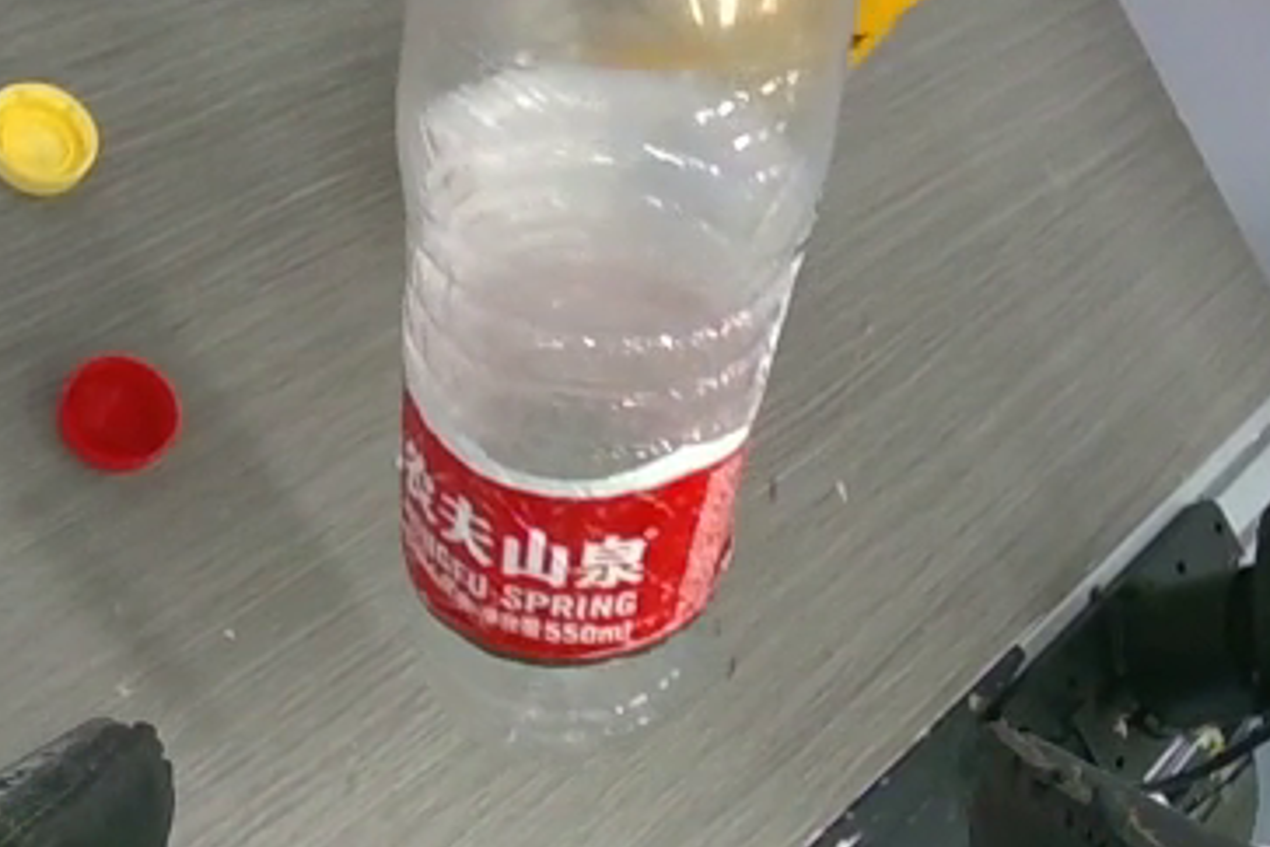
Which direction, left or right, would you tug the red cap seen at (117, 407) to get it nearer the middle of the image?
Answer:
right
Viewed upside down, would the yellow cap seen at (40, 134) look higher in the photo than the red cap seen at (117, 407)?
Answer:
no
